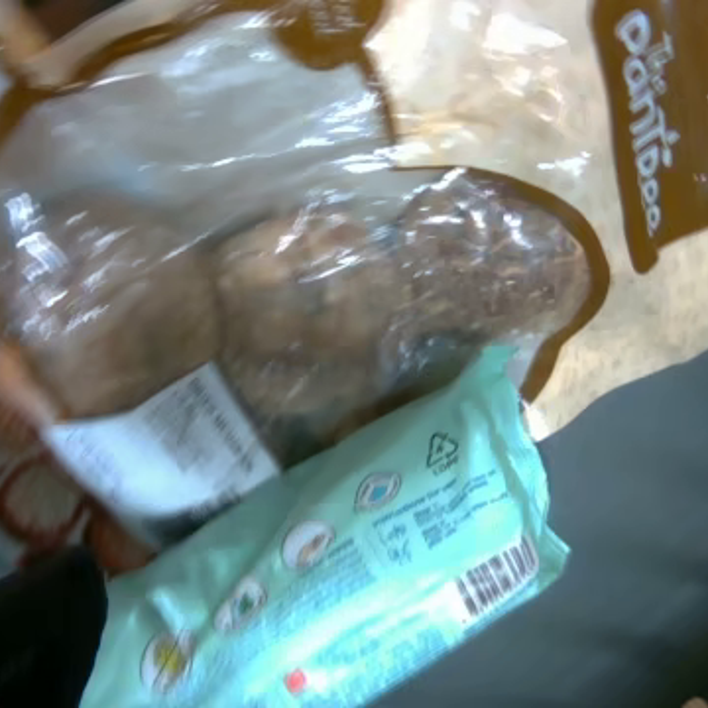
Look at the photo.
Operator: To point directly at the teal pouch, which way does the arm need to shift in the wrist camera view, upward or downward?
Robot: down
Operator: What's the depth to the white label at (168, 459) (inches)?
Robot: 5.6
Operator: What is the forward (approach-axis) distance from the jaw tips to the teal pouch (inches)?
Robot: 1.1
